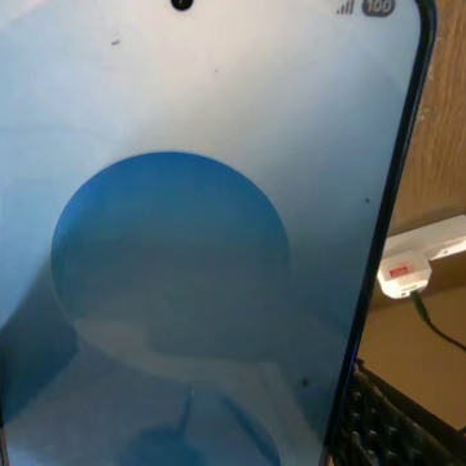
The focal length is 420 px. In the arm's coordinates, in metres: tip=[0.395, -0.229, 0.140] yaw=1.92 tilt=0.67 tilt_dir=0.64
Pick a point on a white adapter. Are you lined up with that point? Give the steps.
White adapter: at (439, 240)
Where the gripper would land if lowered straight down: (170, 382)
Offset right in the image ≈ 0.316 m
Offset up in the image ≈ -0.295 m (measured parallel to the ground, though from here the point appears above the landing spot)
Image right, in the arm's axes = (cos(yaw), sin(yaw)) = (cos(1.92), sin(1.92)) = (-0.342, 0.940)
Image up, in the arm's axes = (-sin(yaw), cos(yaw)) = (-0.940, -0.342)
Move = offset right · image right + offset up · image up = 0.316 · (-0.342, 0.940) + (-0.295) · (-0.940, -0.342) = (0.169, 0.398) m
Goal = tip + move = (0.395, -0.229) + (0.169, 0.398) = (0.564, 0.169) m
Distance to move = √(0.169² + 0.398²) = 0.432 m
Lined up (within 0.02 m)? 0.432 ≥ 0.02, so no
